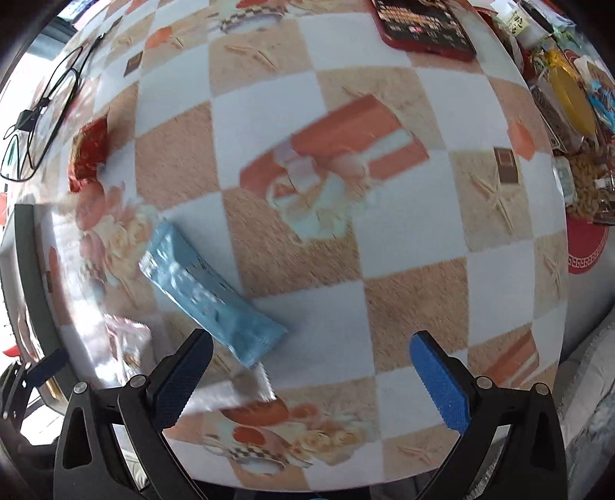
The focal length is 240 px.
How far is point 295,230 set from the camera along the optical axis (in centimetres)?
12.0

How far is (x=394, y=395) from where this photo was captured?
0.134 m

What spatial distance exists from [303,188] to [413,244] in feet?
0.214

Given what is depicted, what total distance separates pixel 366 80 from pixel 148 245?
164 millimetres

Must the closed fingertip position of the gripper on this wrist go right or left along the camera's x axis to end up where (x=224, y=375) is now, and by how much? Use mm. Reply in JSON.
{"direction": "left", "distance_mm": 56}

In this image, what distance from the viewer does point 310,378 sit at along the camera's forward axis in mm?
133

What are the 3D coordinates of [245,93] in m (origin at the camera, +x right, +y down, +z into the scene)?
(-0.037, -0.098, 0.108)

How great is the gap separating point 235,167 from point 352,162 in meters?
0.062

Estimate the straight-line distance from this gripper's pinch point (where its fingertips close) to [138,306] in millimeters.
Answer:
119

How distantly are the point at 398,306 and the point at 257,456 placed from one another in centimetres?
17.0

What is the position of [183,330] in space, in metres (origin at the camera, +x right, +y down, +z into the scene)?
(-0.080, 0.043, 0.132)

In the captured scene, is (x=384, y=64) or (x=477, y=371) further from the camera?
(x=477, y=371)

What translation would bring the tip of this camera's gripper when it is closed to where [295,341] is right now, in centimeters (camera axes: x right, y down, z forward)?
(-0.9, 0.8, 0.0)

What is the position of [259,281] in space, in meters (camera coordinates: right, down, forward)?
(-0.027, 0.010, 0.125)

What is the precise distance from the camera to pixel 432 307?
12.4 cm

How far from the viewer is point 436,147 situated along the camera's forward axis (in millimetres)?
110

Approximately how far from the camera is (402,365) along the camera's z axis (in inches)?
5.12

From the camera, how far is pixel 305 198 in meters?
0.117

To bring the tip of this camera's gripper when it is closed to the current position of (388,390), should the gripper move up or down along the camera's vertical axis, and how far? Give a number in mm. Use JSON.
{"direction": "down", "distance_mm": 47}

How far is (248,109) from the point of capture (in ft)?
0.361

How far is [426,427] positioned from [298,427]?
0.102 meters

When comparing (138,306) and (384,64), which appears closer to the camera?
(384,64)

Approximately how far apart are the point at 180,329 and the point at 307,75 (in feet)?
0.565

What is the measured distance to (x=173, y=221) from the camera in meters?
0.121
